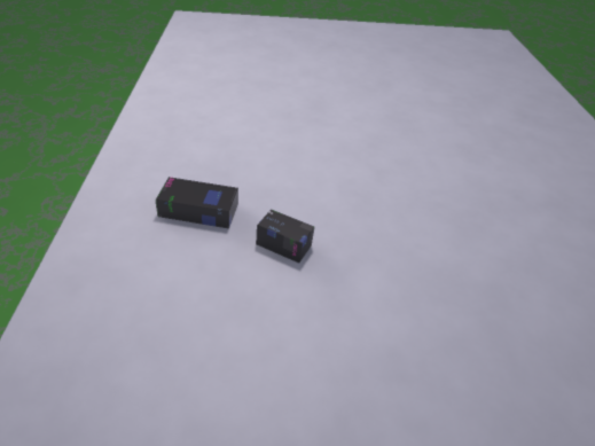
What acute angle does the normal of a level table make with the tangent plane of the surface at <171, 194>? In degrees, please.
90 deg

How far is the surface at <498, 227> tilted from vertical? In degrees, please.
90 deg

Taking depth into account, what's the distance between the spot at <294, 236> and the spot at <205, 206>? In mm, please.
123 mm

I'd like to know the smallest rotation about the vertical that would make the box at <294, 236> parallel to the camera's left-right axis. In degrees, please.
26 deg

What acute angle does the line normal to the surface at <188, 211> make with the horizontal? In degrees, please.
1 deg

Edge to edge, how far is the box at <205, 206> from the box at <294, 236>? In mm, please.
44 mm

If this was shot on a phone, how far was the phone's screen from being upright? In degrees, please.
42 deg

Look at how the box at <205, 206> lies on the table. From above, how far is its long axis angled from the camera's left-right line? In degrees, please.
8 deg

